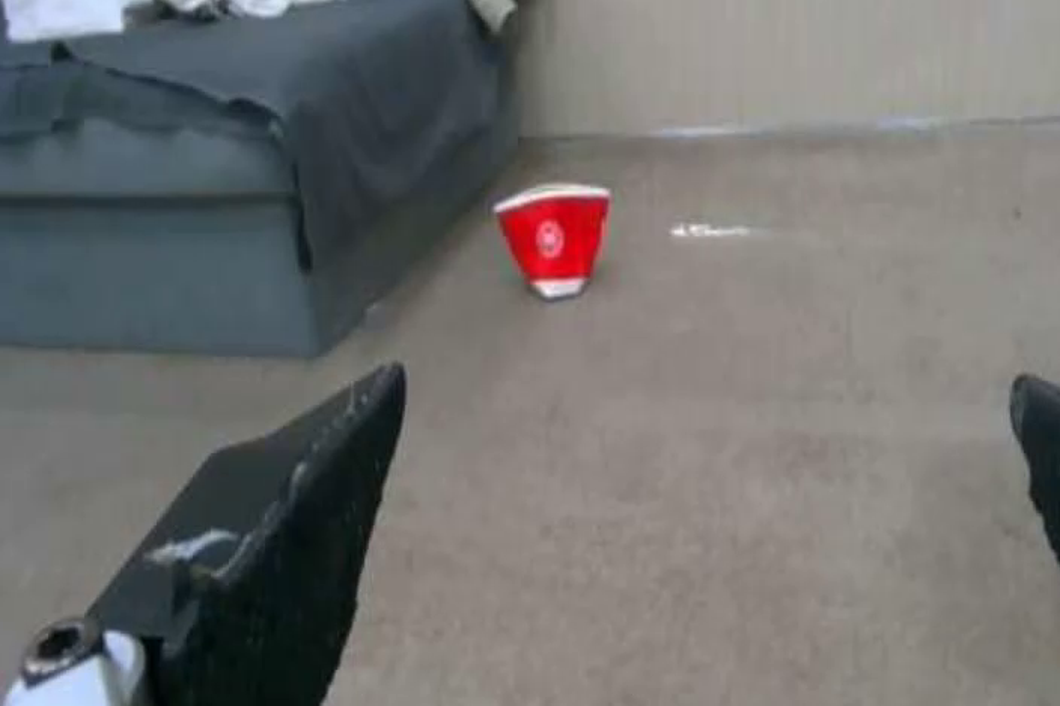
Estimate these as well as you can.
I'm curious how wide the red-and-white paper cup @ (553, 225) is. [millimetres] No need to be exact.
126 mm.
